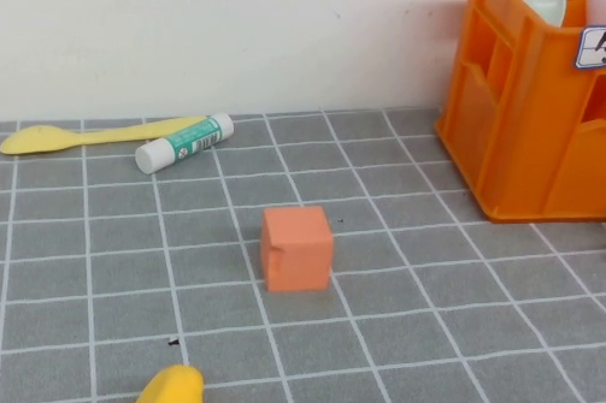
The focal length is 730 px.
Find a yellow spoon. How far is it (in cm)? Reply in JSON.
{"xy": [36, 138], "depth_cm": 56.2}
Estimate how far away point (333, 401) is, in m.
0.374
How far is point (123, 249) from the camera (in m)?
0.470
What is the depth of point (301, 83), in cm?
59.9
